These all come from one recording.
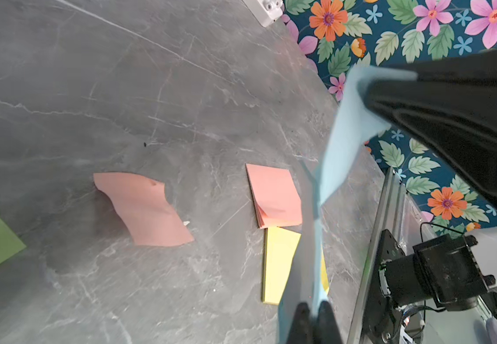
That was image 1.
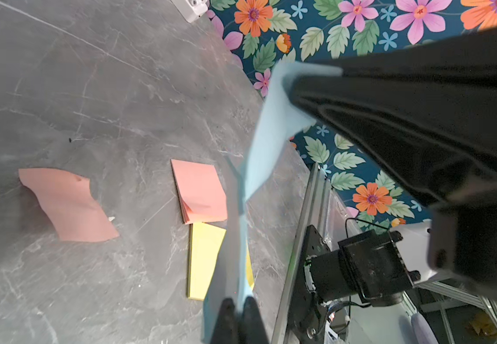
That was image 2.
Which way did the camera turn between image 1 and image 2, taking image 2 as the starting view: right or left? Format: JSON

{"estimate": "left"}

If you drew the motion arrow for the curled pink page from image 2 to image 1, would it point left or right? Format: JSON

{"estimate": "right"}

